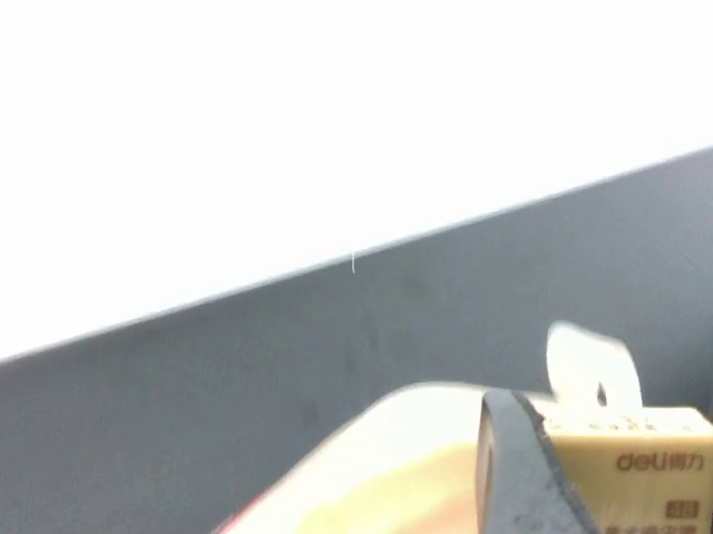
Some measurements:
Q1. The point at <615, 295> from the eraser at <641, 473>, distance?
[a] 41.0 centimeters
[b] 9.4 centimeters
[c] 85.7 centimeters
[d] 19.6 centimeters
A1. [a]

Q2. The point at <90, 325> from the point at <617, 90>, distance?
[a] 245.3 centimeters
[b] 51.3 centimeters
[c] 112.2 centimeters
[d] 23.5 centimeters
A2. [b]

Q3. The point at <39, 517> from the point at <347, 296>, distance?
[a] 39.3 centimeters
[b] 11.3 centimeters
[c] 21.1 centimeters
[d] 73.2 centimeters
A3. [c]

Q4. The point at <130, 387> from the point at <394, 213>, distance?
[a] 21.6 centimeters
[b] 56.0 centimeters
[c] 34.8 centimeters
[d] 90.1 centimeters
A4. [a]

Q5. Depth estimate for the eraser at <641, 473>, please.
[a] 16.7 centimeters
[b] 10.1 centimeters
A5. [b]

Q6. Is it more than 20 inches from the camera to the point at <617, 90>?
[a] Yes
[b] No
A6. [a]

